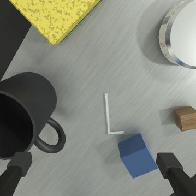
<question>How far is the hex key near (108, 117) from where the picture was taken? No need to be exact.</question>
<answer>Around 29 centimetres.</answer>
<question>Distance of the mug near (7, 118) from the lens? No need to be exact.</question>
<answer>Looks like 27 centimetres.</answer>
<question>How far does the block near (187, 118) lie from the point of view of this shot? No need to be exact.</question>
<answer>The camera is 26 centimetres from the block near (187, 118).</answer>
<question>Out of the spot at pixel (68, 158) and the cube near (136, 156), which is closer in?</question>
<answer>Closer: the cube near (136, 156)</answer>
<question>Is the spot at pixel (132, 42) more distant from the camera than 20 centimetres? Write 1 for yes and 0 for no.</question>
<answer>1</answer>
